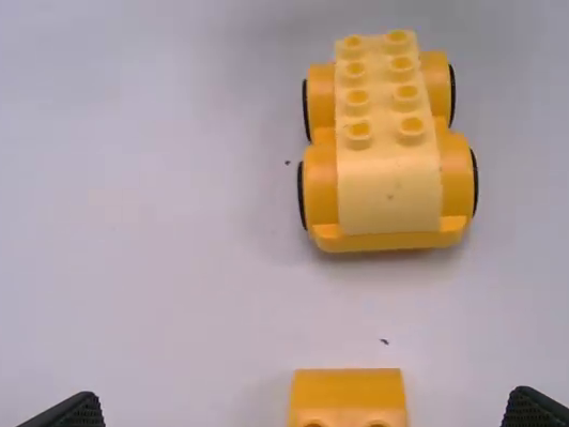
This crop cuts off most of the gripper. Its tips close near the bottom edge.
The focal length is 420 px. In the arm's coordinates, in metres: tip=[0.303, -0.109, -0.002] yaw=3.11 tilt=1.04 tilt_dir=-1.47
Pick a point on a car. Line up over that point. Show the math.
Car: at (389, 193)
Where the gripper would land: (314, 422)
Offset right in the picture ~ 0.026 m
Offset up in the picture ~ 0.065 m
Picture right, in the arm's axes = (cos(yaw), sin(yaw)) = (cos(3.11), sin(3.11)) = (-1.000, 0.032)
Picture up, in the arm's axes = (-sin(yaw), cos(yaw)) = (-0.032, -1.000)
Move = offset right * picture right + offset up * picture up = 0.026 * (-1.000, 0.032) + 0.065 * (-0.032, -1.000) = (-0.028, -0.064) m
Goal = tip + move = (0.303, -0.109) + (-0.028, -0.064) = (0.275, -0.173) m
Length of the move = sqrt((-0.028)**2 + (-0.064)**2) = 0.070 m
Lined up before moving (within 0.02 m)? 0.070 >= 0.02, so no
